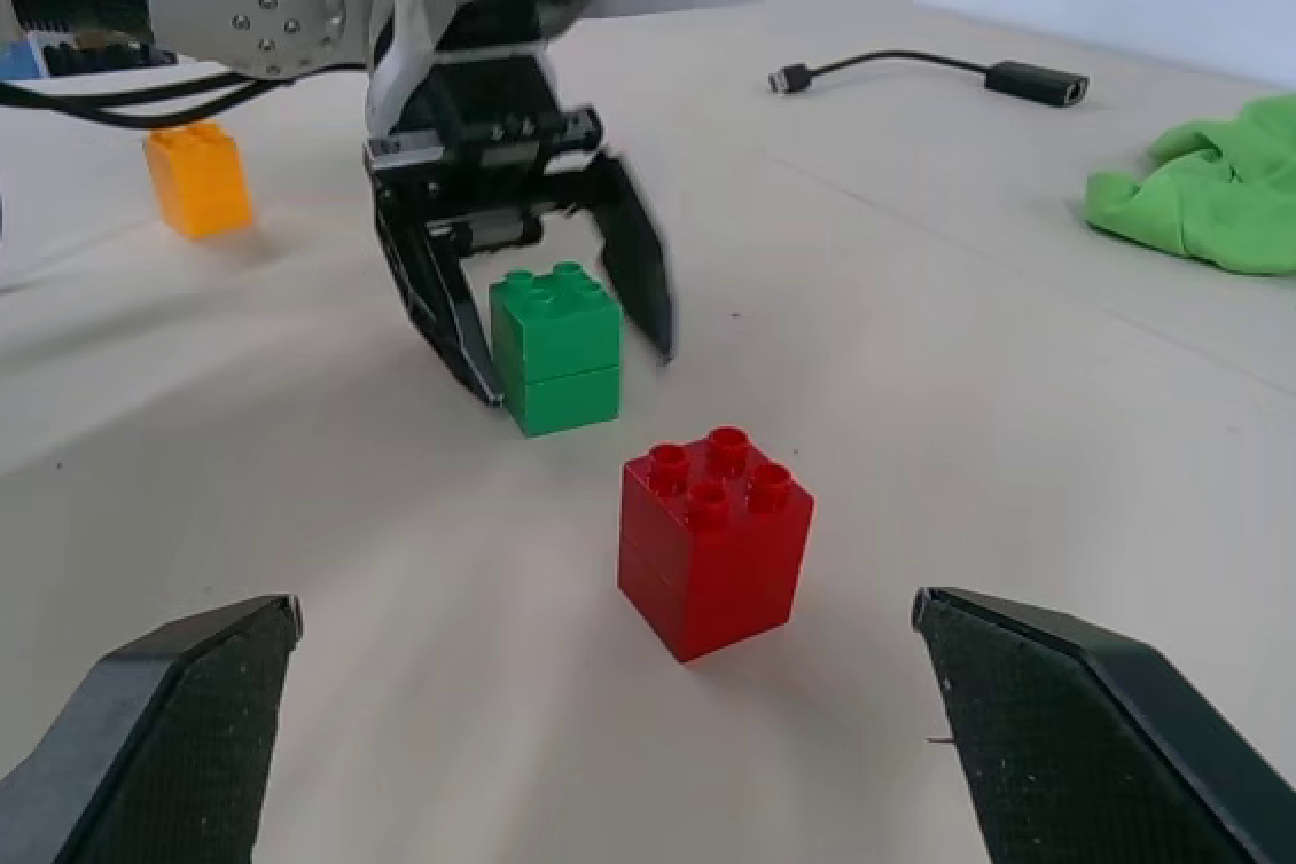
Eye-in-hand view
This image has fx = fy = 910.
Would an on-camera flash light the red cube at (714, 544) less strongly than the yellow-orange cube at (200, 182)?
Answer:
no
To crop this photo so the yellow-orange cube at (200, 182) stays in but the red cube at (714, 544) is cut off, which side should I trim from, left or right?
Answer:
right
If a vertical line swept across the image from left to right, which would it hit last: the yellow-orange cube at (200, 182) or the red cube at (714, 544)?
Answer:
the red cube
